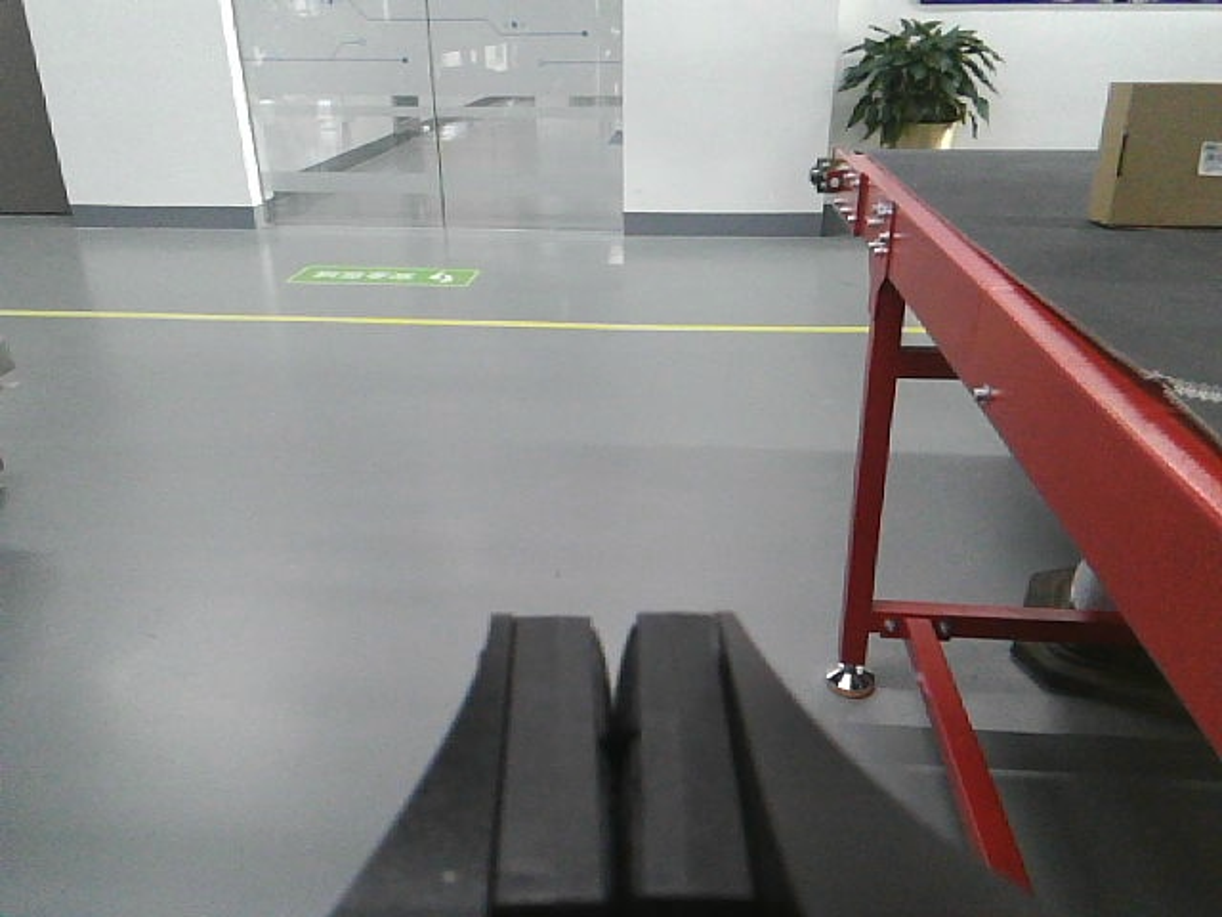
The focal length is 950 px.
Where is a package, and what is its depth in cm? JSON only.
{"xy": [1154, 155], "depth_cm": 105.0}
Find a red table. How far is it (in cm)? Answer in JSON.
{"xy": [1032, 362], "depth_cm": 75.2}
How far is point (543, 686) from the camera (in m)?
0.103
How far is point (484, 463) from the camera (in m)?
2.255
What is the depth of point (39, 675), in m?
1.568
